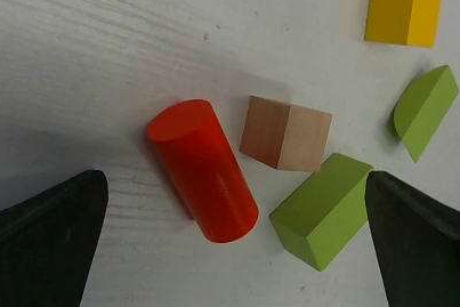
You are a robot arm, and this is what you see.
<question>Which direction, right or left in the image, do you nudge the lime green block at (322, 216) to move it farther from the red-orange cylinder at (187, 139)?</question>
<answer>right</answer>
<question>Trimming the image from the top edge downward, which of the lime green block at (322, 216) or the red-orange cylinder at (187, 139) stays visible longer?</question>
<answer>the lime green block</answer>
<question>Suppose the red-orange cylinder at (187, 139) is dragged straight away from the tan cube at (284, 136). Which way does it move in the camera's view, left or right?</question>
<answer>left</answer>
